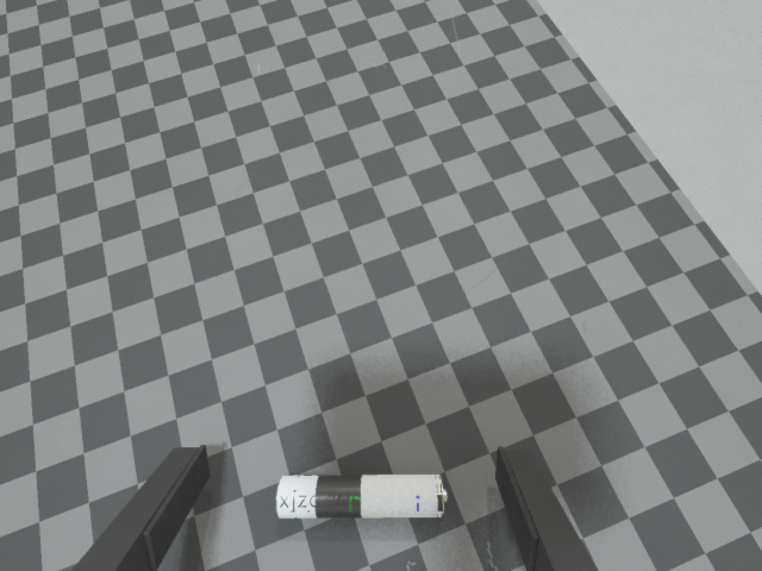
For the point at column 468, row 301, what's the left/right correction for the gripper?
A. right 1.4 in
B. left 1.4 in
A.
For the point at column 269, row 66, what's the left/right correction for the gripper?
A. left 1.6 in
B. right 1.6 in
A.
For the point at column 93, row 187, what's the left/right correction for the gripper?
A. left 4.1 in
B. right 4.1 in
A.
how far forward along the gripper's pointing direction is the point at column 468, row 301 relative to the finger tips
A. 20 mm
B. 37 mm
B.
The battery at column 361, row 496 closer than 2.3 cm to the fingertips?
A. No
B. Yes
B.
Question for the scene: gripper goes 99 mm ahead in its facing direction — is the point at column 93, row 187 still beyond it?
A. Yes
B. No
B.
